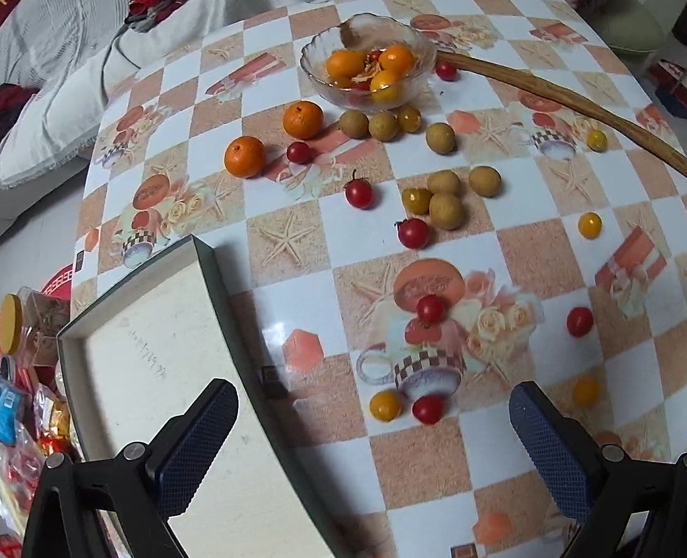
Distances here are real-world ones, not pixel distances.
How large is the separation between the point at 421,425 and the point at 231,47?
49.2cm

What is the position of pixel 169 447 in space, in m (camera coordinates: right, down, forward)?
(-0.047, 0.043, 0.069)

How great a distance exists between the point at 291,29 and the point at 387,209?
0.31 m

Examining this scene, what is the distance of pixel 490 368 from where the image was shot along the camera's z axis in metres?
0.21

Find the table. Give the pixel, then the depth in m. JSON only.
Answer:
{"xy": [528, 255], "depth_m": 0.227}

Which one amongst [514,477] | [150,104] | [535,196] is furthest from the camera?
[150,104]

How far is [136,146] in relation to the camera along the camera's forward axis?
33.3cm

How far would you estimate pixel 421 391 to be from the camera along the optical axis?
0.22 metres

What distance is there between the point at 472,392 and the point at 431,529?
113 mm

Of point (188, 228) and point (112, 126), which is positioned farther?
point (112, 126)

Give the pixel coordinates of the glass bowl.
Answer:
(316,53)

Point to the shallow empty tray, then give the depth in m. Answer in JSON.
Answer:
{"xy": [167, 350], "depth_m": 0.250}

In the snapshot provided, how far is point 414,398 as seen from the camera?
0.21 metres

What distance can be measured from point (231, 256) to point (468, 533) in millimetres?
296

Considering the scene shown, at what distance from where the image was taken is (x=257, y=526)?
20.0 centimetres

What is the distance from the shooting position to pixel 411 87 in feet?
0.81

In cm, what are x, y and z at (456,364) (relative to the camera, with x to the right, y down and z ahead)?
(7.9, 6.1, 21.6)

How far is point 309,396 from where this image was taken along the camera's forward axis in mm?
227

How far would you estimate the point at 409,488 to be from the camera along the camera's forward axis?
19.8 centimetres

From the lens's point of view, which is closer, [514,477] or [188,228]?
[514,477]
